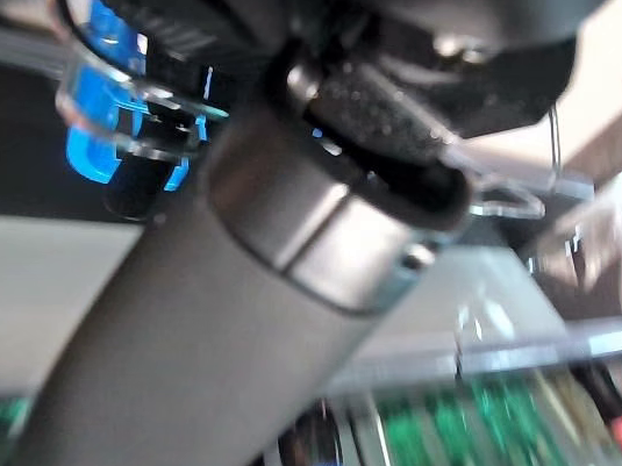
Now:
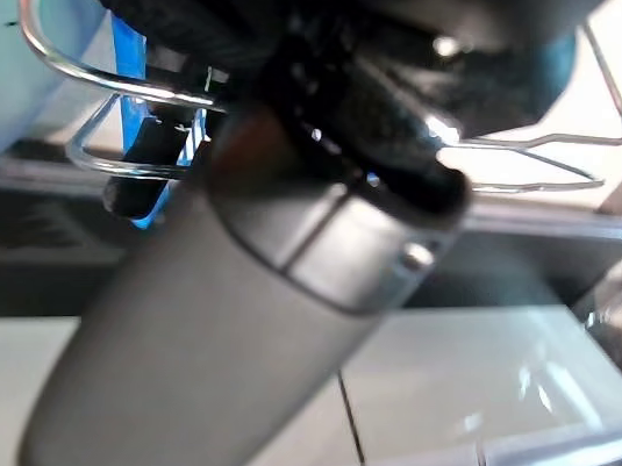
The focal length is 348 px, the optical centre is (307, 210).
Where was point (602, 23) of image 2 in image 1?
out of view
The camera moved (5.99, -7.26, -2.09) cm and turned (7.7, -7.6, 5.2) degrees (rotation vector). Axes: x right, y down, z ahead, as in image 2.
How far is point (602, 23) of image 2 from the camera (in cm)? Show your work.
Same point in image 1: out of view, so can't triangulate
Depth ≈ 65.5 cm
